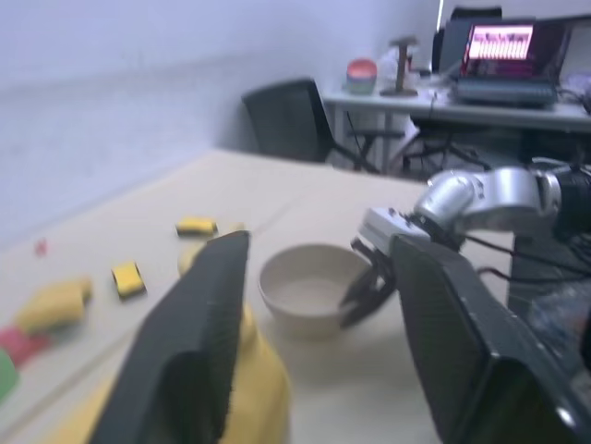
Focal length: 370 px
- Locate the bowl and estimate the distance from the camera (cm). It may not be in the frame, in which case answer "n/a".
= <310, 295>, 43.5 centimetres
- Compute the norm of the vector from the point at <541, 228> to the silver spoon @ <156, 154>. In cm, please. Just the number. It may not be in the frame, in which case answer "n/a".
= n/a
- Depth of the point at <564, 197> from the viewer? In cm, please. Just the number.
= 34.8
